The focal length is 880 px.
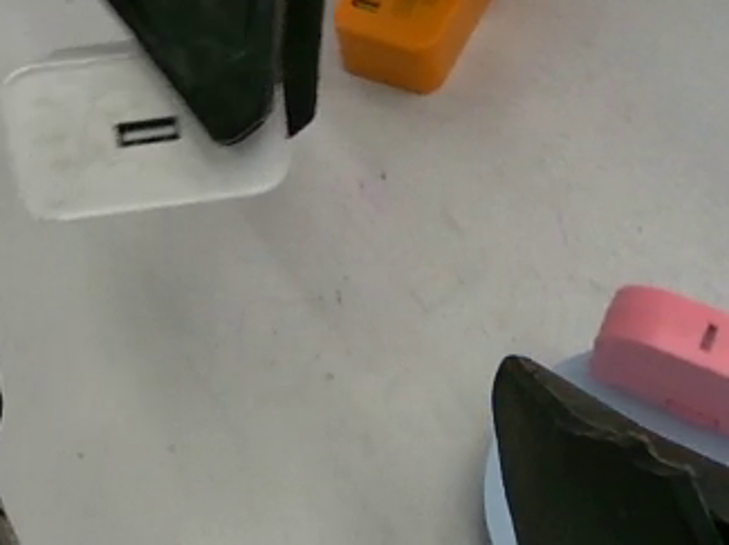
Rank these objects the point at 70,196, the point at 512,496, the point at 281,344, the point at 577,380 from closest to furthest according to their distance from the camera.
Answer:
the point at 512,496, the point at 70,196, the point at 577,380, the point at 281,344

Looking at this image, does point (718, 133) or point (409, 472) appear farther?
point (718, 133)

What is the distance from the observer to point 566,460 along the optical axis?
0.382 feet

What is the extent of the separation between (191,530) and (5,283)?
0.144m

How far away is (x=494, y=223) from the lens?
0.354 metres

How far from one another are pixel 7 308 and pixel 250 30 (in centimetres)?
25.9

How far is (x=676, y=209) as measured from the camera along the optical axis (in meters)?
0.344

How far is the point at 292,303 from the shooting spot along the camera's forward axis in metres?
0.352

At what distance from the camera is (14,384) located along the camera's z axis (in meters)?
0.354

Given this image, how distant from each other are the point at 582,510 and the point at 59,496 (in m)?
0.270

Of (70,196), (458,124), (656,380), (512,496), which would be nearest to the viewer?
(512,496)

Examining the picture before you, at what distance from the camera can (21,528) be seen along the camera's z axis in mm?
328

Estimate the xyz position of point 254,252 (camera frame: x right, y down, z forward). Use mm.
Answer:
(-46, -8, 364)

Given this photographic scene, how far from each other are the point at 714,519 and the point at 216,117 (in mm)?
111

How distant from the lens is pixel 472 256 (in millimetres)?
349

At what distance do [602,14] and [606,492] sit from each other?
0.326 m

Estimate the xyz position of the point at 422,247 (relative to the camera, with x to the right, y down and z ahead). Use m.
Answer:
(0.022, -0.010, 0.354)

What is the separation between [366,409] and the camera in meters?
0.328

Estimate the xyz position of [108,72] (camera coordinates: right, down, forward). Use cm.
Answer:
(-4.9, -3.8, 16.4)

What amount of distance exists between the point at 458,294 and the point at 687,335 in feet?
0.389

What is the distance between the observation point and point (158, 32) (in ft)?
0.517

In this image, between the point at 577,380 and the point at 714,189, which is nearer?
the point at 577,380

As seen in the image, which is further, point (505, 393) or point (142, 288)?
point (142, 288)
